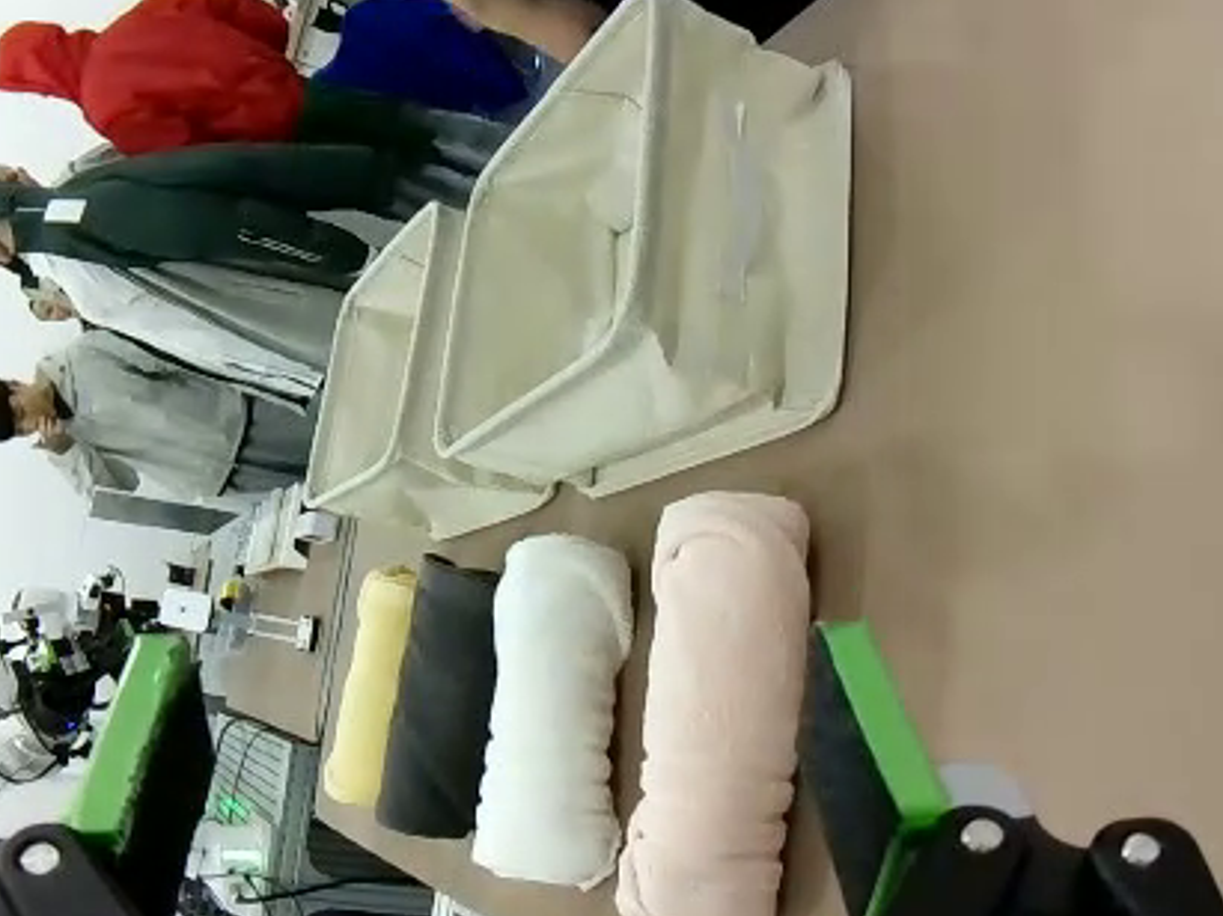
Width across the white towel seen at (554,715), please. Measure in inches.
The white towel seen at (554,715): about 2.9 inches.
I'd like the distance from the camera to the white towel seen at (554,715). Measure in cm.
Roughly 60.8 centimetres from the viewpoint.
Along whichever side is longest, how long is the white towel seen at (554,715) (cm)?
I make the white towel seen at (554,715) about 20.6 centimetres.
